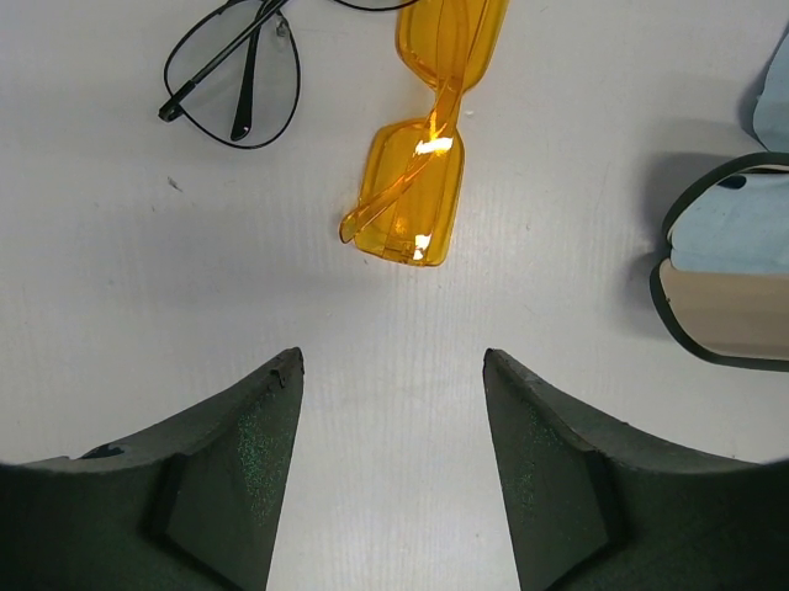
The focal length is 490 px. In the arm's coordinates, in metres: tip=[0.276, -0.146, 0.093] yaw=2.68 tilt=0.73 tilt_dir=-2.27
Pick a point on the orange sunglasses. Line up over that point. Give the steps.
Orange sunglasses: at (413, 196)
Where the gripper would land: (358, 307)
Offset right in the picture ≈ 0.024 m
Offset up in the picture ≈ 0.051 m
Picture right, in the arm's axes = (cos(yaw), sin(yaw)) = (cos(2.68), sin(2.68)) = (-0.895, 0.445)
Picture up, in the arm's axes = (-sin(yaw), cos(yaw)) = (-0.445, -0.895)
Move = offset right * picture right + offset up * picture up = 0.024 * (-0.895, 0.445) + 0.051 * (-0.445, -0.895) = (-0.044, -0.035) m
Target = tip + move = (0.276, -0.146) + (-0.044, -0.035) = (0.232, -0.181) m
Distance to move = sqrt((-0.044)^2 + (-0.035)^2) = 0.056 m
Lined up to begin with (within 0.02 m)? 0.056 >= 0.02, so no
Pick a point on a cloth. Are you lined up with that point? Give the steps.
Cloth: at (739, 234)
Where the gripper would land: (358, 307)
Offset right in the picture ≈ 0.200 m
Offset up in the picture ≈ 0.034 m
Picture right, in the arm's axes = (cos(yaw), sin(yaw)) = (cos(2.68), sin(2.68)) = (-0.895, 0.445)
Picture up, in the arm's axes = (-sin(yaw), cos(yaw)) = (-0.445, -0.895)
Move = offset right * picture right + offset up * picture up = 0.200 * (-0.895, 0.445) + 0.034 * (-0.445, -0.895) = (-0.194, 0.059) m
Target = tip + move = (0.276, -0.146) + (-0.194, 0.059) = (0.082, -0.087) m
Distance to move = sqrt((-0.194)^2 + 0.059^2) = 0.203 m
Lined up (within 0.02 m)? 0.203 >= 0.02, so no
